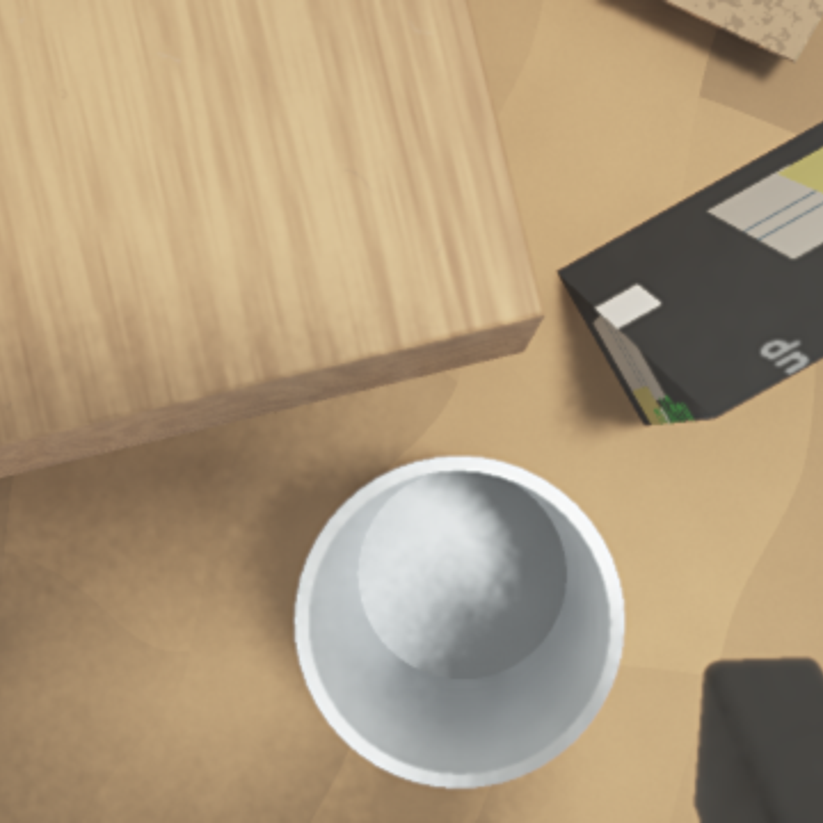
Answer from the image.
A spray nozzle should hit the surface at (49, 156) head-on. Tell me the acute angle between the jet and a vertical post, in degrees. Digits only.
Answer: 0
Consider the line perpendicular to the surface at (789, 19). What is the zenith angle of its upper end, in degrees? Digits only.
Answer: 38
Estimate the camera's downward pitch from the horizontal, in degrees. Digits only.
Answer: 86
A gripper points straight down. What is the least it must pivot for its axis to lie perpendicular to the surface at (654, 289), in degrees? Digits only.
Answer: 59
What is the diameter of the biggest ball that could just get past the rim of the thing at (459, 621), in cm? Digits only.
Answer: 3.6
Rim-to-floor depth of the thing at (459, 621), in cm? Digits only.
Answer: 4.4
